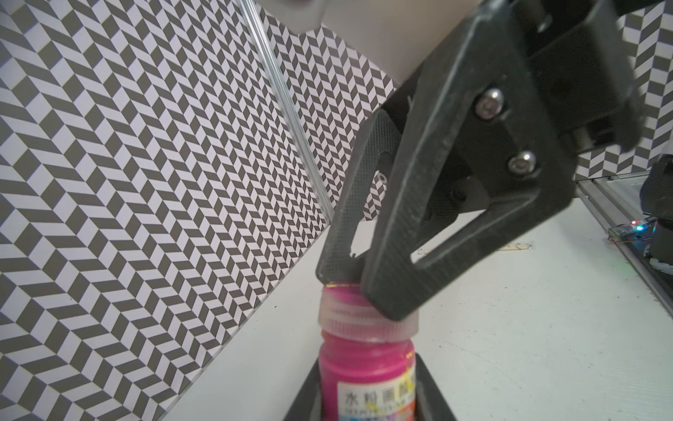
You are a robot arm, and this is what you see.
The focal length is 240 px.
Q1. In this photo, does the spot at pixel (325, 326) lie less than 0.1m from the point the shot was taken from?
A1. Yes

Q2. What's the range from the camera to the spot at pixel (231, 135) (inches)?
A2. 21.8in

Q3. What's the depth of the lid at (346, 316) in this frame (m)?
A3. 0.072m

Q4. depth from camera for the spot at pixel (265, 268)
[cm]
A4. 61.5cm

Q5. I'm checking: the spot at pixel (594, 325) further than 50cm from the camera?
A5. No

